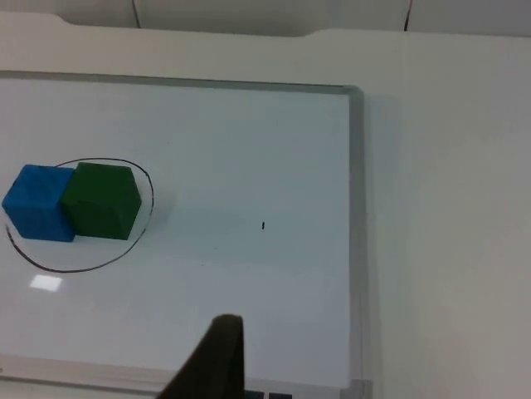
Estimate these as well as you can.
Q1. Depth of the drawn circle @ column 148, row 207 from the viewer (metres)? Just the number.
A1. 0.501

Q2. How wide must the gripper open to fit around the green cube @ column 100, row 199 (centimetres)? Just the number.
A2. 7.2

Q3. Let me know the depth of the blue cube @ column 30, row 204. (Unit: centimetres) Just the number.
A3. 43.9

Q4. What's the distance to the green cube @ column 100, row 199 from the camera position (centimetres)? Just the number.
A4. 44.1

